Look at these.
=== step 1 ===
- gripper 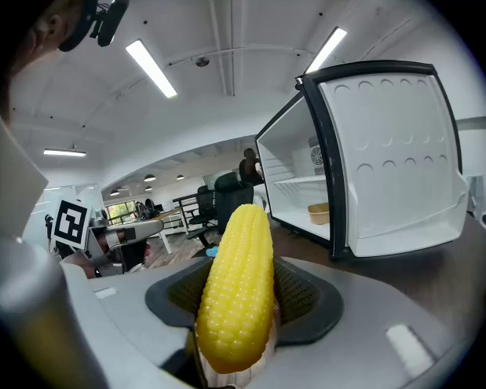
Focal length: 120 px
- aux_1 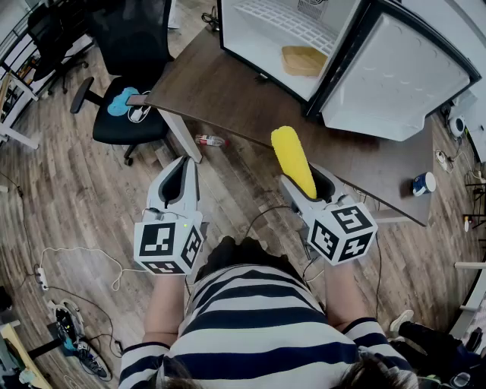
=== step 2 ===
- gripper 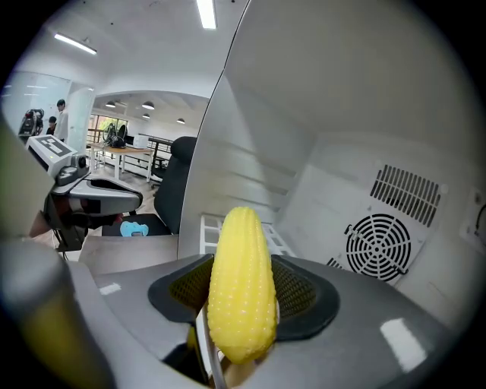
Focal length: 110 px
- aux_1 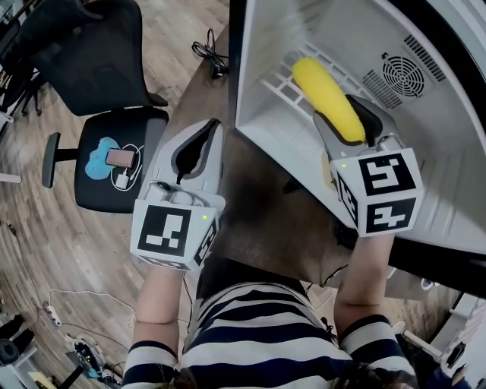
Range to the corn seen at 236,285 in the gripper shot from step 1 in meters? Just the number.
0.07
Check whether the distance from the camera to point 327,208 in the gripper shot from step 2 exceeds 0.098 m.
yep
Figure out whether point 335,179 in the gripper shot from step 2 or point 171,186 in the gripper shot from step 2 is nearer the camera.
point 335,179 in the gripper shot from step 2
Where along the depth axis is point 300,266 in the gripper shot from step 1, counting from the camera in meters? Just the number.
0.08
